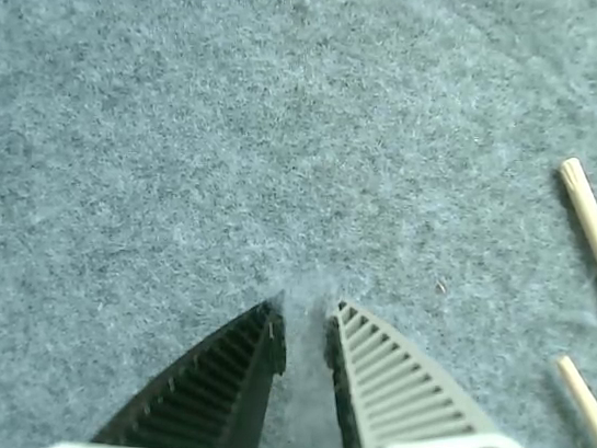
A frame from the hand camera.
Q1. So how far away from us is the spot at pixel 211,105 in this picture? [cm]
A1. That's 16.4 cm.

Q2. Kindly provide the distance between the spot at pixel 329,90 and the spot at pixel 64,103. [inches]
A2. That's roughly 3.5 in.

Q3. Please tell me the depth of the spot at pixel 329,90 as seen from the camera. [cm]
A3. It's 16.2 cm away.

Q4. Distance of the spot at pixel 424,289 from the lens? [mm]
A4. Roughly 152 mm.

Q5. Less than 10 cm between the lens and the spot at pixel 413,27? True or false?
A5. false

